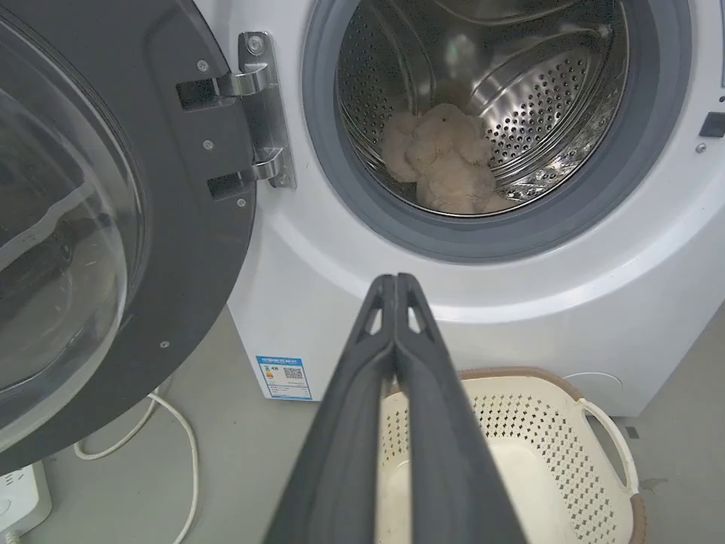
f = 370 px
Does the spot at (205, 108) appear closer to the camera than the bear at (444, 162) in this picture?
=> Yep
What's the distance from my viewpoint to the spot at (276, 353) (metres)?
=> It's roughly 0.552 metres from the lens.
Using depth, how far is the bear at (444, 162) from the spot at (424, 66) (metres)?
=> About 0.198 metres, straight-line.
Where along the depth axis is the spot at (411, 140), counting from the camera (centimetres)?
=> Close to 61.8 centimetres.
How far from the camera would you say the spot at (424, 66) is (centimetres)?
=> I'd say 62.9 centimetres.
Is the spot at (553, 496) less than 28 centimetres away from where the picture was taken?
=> Nope
